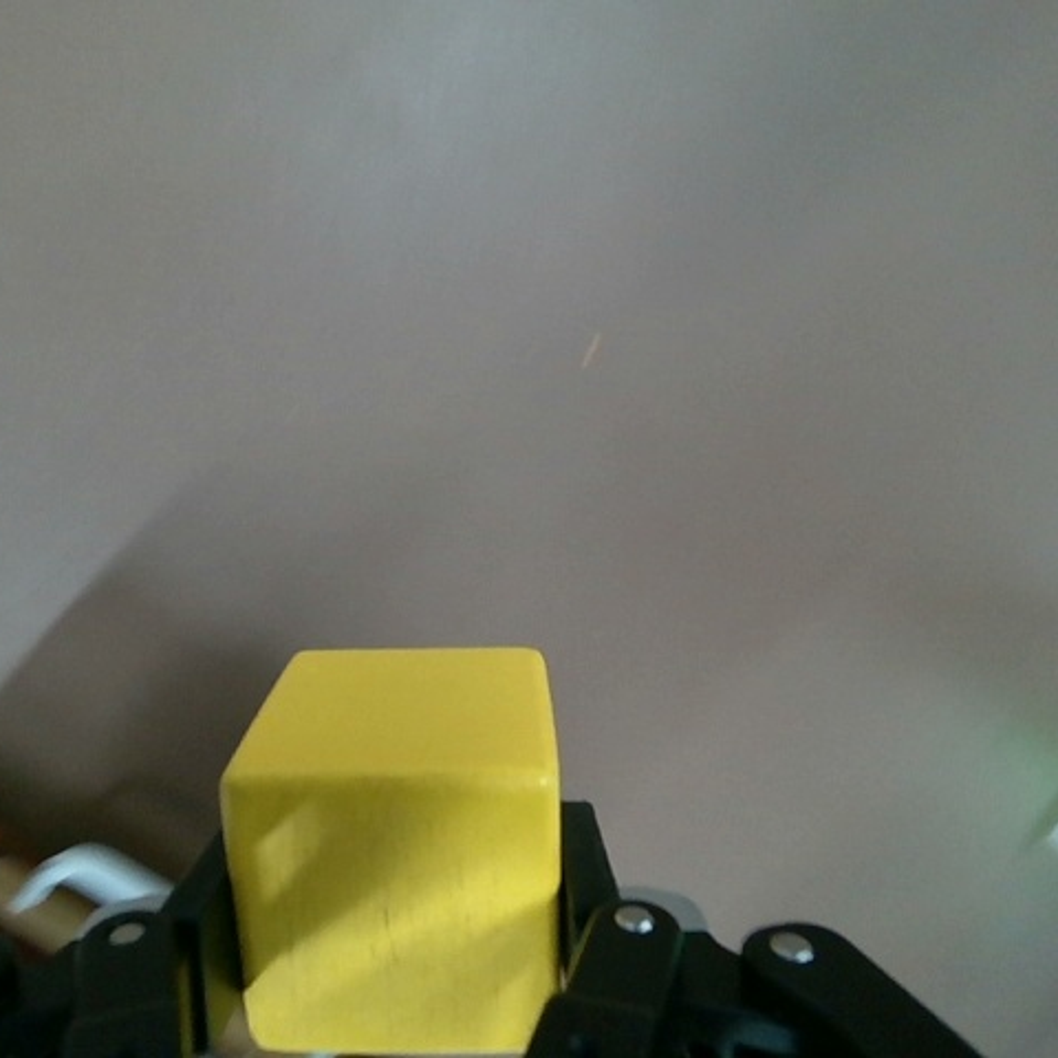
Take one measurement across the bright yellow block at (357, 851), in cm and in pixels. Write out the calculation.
True size ≈ 4.7 cm
Opposite edges: (229, 854), (559, 848)
Size in pixels = √((559 - 229)² + (854 - 848)²) = 330 px
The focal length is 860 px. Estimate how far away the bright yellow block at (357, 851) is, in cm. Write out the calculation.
Depth = focal length · true size / size in pixels = 860 · 4.7 / 330 = 12.2 cm
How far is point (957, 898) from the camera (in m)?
0.62
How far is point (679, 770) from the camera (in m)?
0.56
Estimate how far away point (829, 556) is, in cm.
53.4
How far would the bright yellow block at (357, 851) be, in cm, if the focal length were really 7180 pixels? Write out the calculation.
Depth = focal length · true size / size in pixels = 7180 · 4.7 / 330 = 102.3 cm
